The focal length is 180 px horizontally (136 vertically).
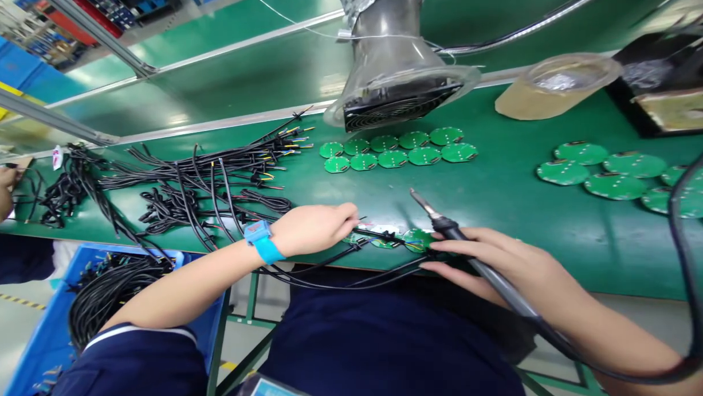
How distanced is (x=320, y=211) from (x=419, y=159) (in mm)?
210

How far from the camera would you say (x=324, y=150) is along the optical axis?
347 millimetres

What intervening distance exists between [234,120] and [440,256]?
0.54m

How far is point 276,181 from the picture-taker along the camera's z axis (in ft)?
1.06

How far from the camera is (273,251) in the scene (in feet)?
0.54

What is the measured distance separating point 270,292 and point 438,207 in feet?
3.56

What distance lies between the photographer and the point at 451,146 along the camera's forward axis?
0.34m

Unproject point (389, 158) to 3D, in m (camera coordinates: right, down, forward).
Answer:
(0.058, -0.085, 0.337)

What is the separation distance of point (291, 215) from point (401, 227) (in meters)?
0.17

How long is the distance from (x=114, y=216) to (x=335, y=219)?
550mm

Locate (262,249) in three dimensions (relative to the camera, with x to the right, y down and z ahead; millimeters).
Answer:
(-86, 67, 160)

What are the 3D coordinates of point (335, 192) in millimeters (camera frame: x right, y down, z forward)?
(-29, -12, 315)

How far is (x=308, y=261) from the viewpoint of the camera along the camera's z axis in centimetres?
27.6

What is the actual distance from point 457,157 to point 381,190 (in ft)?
0.41

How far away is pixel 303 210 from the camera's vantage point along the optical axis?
20.7 centimetres

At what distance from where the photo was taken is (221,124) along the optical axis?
39.3 centimetres

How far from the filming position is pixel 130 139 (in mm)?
401

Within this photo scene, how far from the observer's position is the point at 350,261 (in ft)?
0.90
